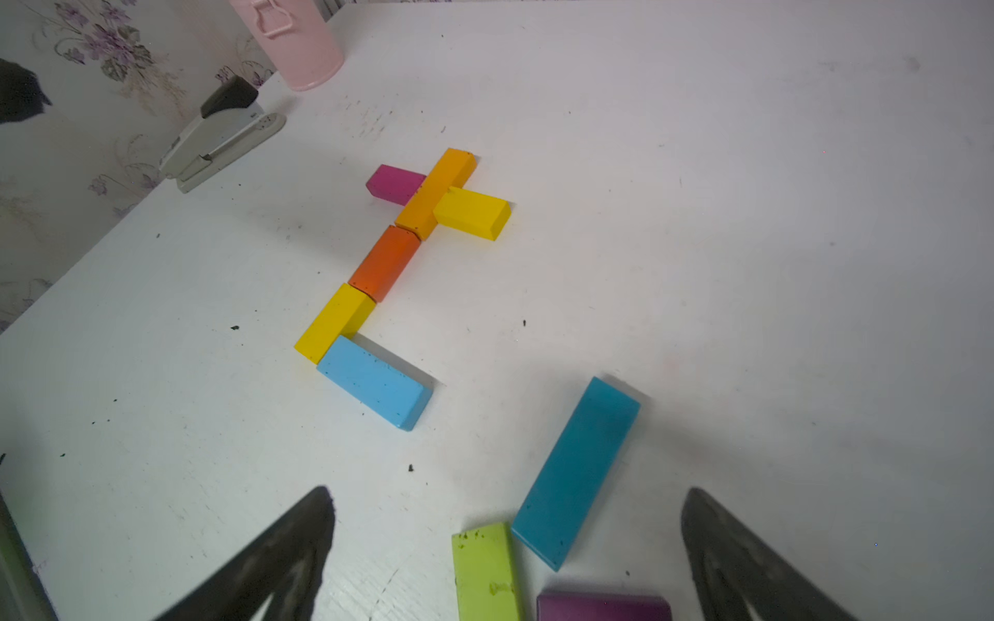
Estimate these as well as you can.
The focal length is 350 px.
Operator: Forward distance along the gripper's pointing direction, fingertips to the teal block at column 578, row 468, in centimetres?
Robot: 6.9 cm
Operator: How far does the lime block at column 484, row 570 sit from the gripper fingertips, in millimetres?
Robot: 105 mm
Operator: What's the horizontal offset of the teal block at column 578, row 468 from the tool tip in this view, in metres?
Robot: Right 0.041 m
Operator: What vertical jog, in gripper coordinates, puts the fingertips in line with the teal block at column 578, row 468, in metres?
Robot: Down 0.067 m
